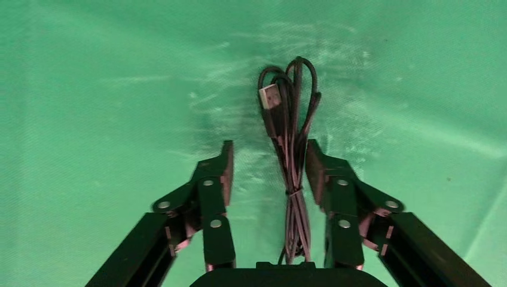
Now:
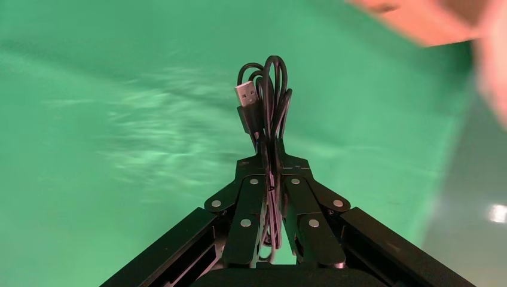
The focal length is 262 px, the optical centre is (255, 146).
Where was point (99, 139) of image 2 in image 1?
[176, 132]
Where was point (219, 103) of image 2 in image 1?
[346, 77]
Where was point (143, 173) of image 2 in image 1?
[234, 179]
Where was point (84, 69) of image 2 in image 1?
[154, 29]
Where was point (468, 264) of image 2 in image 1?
out of view
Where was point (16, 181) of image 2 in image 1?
[75, 189]
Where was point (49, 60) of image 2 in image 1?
[105, 16]
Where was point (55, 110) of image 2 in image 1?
[117, 93]
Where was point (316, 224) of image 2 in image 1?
on the gripper
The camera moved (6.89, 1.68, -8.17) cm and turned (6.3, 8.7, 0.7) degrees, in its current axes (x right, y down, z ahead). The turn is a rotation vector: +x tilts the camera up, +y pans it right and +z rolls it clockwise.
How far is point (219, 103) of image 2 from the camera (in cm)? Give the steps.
Match in image 1: (346, 77)
Lens distortion: small
With the camera's turn undone = (346, 77) rotated by (-6.3, -8.7, -0.7) degrees = (301, 108)
Shift in x = 301 - 219 = 82 px
Pixels from centre = 301 - 255 = 46 px
Depth = (focal length · move right - pixels from centre · move ahead) / shift = (262 · 6.89 - 46 · (-8.17)) / 82 = (1805.18 - (-375.82)) / 82 = 2181 / 82 = 26.6 cm
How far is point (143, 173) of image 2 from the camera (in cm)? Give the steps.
Match in image 1: (234, 179)
Lens distortion: small
With the camera's turn undone = (234, 179) rotated by (-6.3, -8.7, -0.7) degrees = (193, 211)
Shift in x = 193 - 143 = 50 px
Pixels from centre = 193 - 255 = -62 px
Depth = (focal length · move right - pixels from centre · move ahead) / shift = (262 · 6.89 - (-62) · (-8.17)) / 50 = (1805.18 - 506.54) / 50 = 1298.64 / 50 = 26.0 cm
